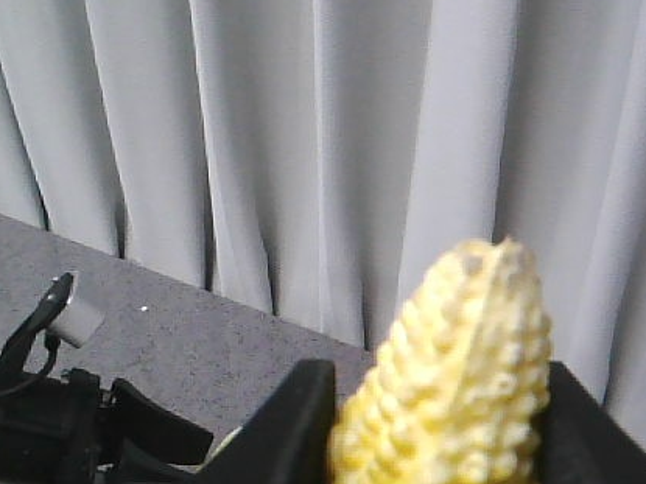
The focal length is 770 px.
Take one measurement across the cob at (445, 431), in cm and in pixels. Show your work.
Actual size: about 2.4 cm
Edge pixels: (335, 427), (538, 436)
Apparent size = sqrt((538 - 335)^2 + (436 - 427)^2) = 203 px
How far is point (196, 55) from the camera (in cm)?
69.9
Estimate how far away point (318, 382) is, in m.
0.101
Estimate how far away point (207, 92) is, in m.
0.714
